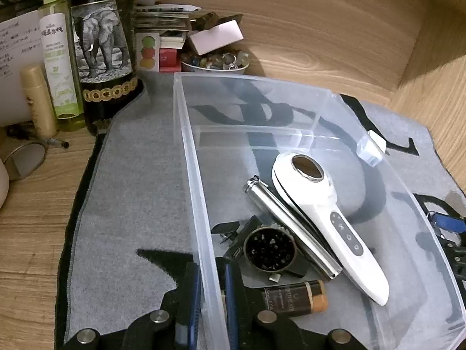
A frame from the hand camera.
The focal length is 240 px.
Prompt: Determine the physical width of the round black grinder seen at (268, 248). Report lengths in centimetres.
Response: 3.5 cm.

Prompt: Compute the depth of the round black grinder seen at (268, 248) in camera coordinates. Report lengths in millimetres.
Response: 159 mm.

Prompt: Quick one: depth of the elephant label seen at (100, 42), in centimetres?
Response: 16.4 cm.

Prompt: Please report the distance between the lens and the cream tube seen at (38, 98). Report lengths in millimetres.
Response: 205 mm.

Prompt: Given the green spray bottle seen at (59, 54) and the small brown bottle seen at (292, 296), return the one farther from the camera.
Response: The green spray bottle.

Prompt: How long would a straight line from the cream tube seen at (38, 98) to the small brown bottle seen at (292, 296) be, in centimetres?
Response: 32.5 cm.

